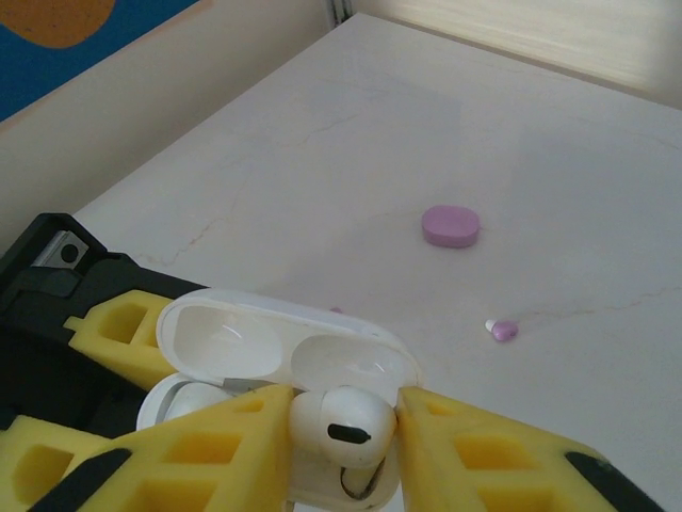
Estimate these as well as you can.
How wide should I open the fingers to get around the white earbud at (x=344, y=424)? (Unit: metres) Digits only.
0.014
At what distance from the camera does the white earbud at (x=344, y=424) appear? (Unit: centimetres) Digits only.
8.1
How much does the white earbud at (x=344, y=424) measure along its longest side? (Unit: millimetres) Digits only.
21
